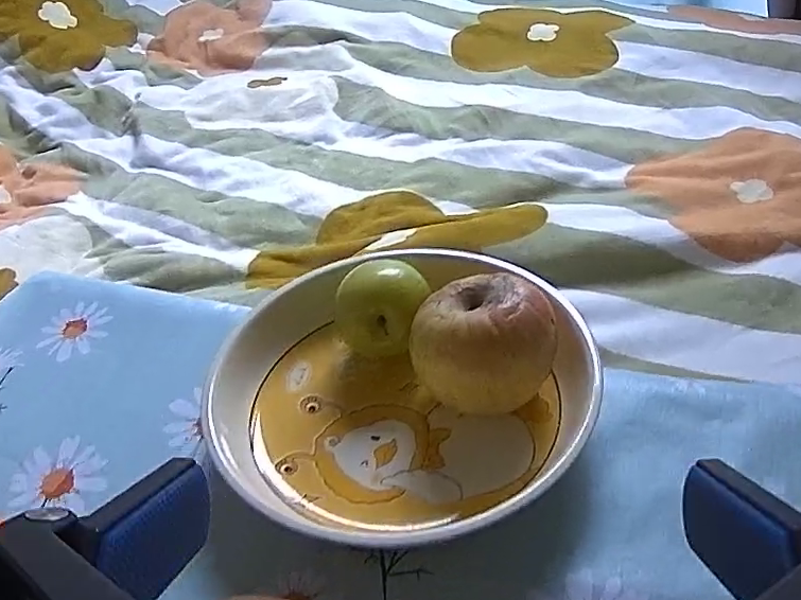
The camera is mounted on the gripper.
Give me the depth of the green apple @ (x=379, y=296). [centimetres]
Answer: Looks like 42.0 cm.
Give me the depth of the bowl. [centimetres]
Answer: Looks like 41.8 cm.
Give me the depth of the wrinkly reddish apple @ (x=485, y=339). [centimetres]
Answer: Looks like 36.6 cm.
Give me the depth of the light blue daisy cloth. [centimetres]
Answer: Looks like 45.3 cm.
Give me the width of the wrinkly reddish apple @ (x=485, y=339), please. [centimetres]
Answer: Just about 7.1 cm.
